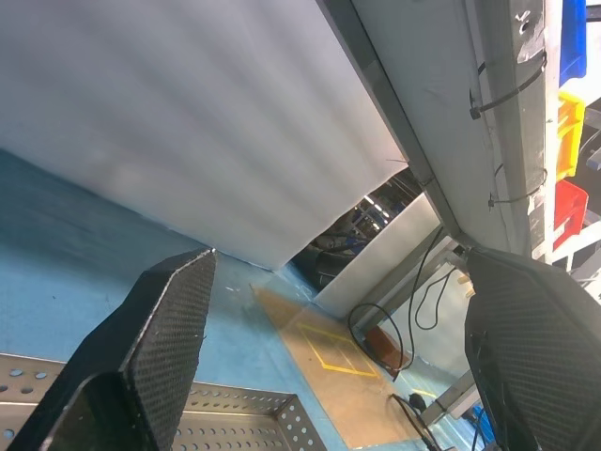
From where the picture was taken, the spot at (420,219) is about 102 centimeters away.
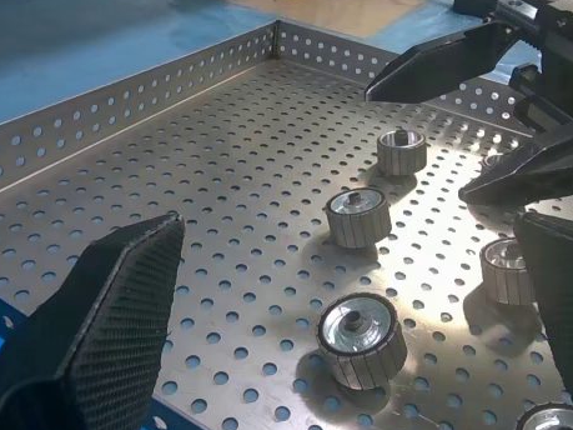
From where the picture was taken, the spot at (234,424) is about 19 centimeters away.
